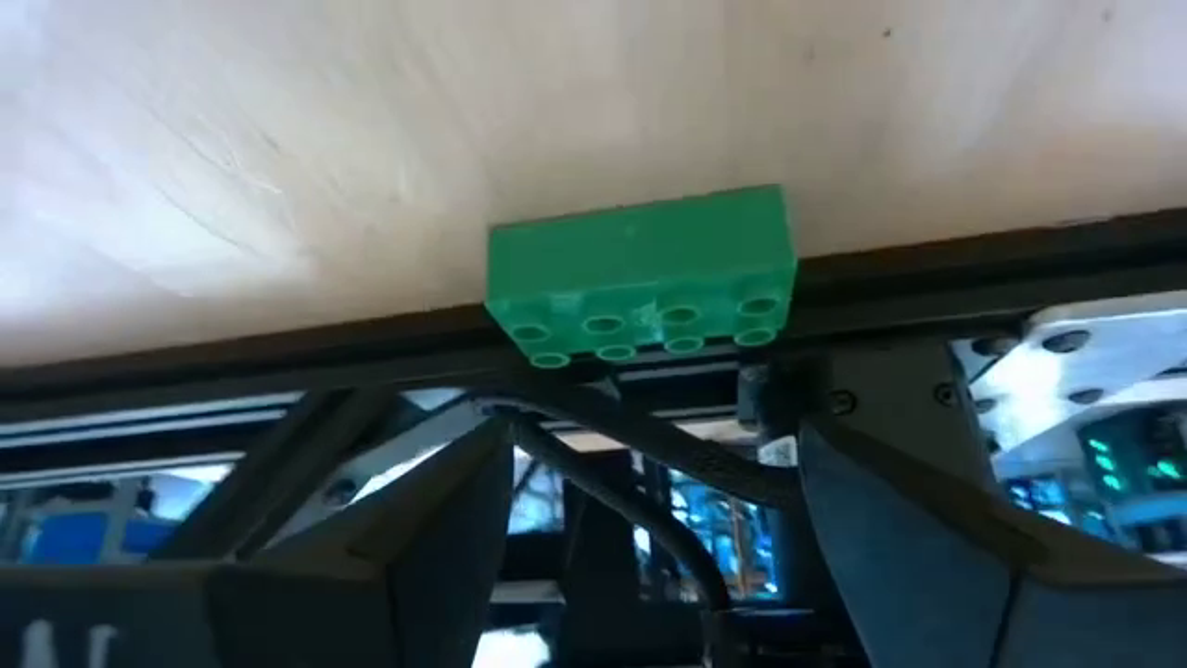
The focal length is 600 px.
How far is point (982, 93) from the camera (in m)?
0.10
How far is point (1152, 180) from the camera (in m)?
0.12
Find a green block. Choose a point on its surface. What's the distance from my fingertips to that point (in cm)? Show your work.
Where the fingertips would meet: pixel (653, 439), depth ~ 10.9 cm
Green block: pixel (661, 271), depth ~ 11.8 cm
Ahead = object depth - fingertip depth = 11.8 - 10.9 = 0.9 cm
Right of the fingertips ~ 0.2 cm
Down from the fingertips ~ -3.1 cm
Total distance = sqrt(ahead**2 + right**2 + down**2) = sqrt(0.9**2 + 0.2**2 + (-3.1)**2) = 3.2 cm
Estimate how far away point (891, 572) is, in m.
0.08
